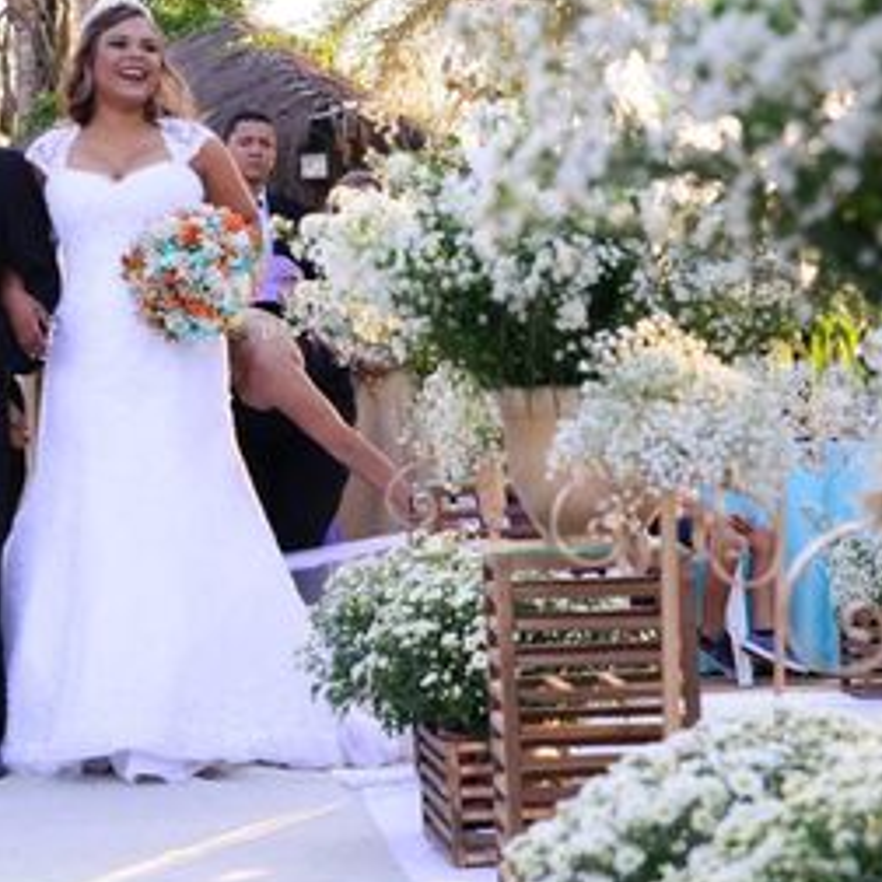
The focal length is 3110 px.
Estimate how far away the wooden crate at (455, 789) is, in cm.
761.3
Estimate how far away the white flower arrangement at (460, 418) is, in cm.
668.0
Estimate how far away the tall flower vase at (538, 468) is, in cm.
627.3
